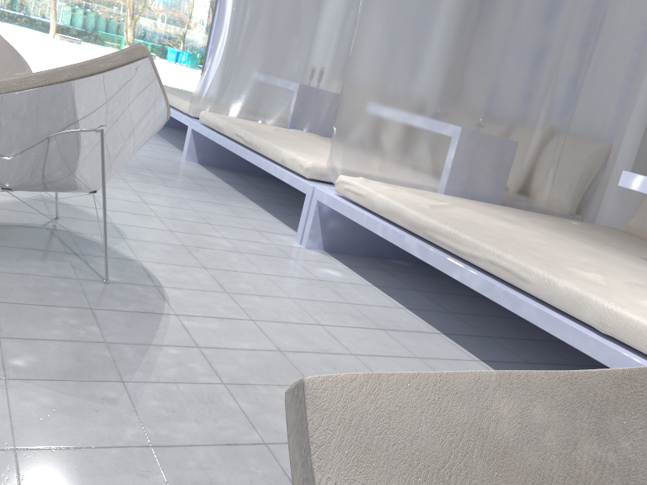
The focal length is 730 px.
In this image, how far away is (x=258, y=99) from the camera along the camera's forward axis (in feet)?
18.6

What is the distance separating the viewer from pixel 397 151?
3.74 m

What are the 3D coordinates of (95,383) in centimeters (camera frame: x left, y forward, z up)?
(52, 169, -32)

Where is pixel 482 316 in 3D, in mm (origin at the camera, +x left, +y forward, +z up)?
(-691, 3139, -319)

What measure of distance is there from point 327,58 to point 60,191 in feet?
12.1

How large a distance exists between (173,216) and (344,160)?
87cm

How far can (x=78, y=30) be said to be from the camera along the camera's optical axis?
926 centimetres

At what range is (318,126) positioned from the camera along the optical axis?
5.95 meters

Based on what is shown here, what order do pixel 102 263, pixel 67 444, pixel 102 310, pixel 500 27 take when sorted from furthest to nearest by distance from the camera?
1. pixel 500 27
2. pixel 102 263
3. pixel 102 310
4. pixel 67 444

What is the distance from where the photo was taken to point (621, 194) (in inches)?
174

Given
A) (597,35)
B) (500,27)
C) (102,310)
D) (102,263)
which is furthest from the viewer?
(597,35)

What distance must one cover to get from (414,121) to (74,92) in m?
1.92

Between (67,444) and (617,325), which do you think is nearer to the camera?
(67,444)

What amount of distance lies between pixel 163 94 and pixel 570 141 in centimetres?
266

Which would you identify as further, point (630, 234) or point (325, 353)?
point (630, 234)

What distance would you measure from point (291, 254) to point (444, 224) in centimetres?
92

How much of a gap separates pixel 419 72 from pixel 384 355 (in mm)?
1798

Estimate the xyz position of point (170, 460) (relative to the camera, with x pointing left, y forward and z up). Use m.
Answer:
(0.30, 1.45, -0.43)

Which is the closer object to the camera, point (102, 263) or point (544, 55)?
point (102, 263)

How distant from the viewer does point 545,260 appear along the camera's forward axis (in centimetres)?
243

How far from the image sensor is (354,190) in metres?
3.29

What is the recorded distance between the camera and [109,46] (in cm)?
946

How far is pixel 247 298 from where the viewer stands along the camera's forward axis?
102 inches
